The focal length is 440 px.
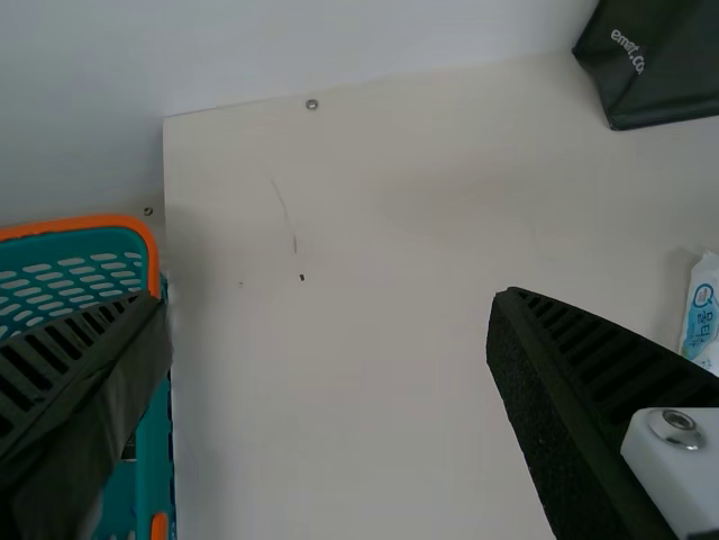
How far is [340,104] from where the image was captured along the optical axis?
0.49 meters

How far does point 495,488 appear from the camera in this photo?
1.124ft

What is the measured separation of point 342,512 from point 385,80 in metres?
0.44

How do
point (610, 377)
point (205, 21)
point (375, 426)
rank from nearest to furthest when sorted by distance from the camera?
point (610, 377) < point (375, 426) < point (205, 21)

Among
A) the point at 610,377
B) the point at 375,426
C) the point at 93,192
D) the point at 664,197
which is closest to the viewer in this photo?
the point at 610,377

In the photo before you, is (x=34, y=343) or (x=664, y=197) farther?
(x=664, y=197)

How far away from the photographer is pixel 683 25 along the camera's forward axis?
386mm

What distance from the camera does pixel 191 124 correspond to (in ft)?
1.60

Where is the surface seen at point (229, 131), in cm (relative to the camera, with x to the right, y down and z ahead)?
(-14.3, -14.5, 48.2)

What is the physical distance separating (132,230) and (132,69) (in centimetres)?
17.0

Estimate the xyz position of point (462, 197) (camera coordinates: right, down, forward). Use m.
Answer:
(0.104, -0.066, 0.443)

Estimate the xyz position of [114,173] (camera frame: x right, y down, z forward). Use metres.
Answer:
(-0.308, -0.112, 0.546)

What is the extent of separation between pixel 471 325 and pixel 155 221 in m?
0.40

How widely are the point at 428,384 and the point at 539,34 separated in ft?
1.33

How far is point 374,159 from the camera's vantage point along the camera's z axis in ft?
1.52

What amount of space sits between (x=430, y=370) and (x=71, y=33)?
43.4 cm

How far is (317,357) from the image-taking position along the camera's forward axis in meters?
0.39

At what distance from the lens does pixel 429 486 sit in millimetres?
344

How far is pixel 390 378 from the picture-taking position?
37.7 centimetres

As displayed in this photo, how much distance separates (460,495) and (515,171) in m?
0.31

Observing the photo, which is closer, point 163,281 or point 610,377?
point 610,377

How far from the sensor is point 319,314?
40.1 centimetres
